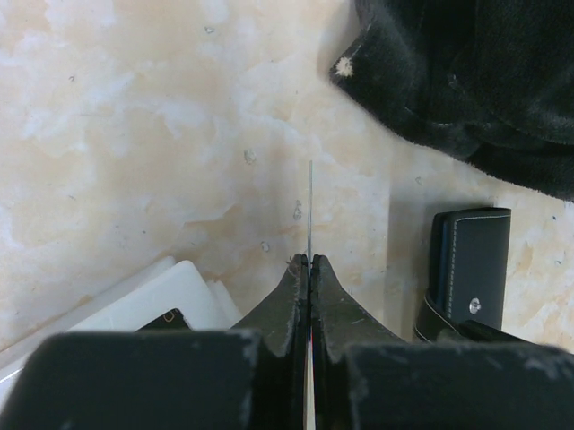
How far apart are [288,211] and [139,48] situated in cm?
10.4

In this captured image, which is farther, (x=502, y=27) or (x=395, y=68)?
(x=395, y=68)

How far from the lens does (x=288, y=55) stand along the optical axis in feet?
0.649

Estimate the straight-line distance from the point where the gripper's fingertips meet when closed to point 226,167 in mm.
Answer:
74

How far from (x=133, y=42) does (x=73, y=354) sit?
17.6 centimetres

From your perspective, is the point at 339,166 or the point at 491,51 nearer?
the point at 491,51

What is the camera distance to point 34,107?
16.8 centimetres

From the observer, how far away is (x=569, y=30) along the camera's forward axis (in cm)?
15.0

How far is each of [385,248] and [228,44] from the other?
140mm

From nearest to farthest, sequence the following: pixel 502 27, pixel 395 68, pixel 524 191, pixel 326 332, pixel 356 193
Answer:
pixel 326 332, pixel 502 27, pixel 395 68, pixel 356 193, pixel 524 191

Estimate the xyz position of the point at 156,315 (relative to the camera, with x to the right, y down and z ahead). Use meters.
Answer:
(-0.039, 0.030, 0.118)

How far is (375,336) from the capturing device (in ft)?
0.253

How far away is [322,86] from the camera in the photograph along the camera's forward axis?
0.205 metres

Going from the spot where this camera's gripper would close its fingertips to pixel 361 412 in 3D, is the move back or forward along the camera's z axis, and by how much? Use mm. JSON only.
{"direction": "back", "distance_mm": 118}

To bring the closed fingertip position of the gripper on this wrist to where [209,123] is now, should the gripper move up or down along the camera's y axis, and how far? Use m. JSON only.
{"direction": "up", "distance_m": 0.064}

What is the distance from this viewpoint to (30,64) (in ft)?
0.545

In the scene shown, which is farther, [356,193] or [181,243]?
[356,193]

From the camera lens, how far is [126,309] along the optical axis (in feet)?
0.381

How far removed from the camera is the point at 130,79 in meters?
0.178

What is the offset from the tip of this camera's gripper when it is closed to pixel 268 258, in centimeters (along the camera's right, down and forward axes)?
(-1.9, 0.4, 5.7)

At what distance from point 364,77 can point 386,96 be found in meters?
0.016

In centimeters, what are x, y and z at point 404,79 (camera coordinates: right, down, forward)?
(6.2, -7.1, 19.9)

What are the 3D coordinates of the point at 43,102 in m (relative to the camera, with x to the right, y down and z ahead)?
(-0.103, -0.048, 0.169)

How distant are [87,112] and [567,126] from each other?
0.228 m

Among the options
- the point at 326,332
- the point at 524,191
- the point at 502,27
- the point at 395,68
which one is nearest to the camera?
the point at 326,332

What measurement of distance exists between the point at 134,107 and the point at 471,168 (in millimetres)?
197

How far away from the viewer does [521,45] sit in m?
0.161
